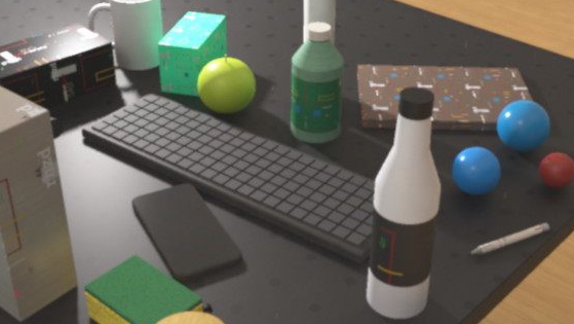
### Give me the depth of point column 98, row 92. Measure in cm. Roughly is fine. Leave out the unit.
117

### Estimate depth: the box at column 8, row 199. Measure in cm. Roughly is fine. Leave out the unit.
71

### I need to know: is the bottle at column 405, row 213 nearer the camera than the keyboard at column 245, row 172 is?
Yes

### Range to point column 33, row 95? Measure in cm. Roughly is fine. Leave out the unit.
111

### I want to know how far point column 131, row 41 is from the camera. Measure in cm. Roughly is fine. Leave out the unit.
121

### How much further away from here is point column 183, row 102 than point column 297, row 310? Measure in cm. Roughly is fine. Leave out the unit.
36

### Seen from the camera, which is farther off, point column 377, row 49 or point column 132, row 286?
point column 377, row 49

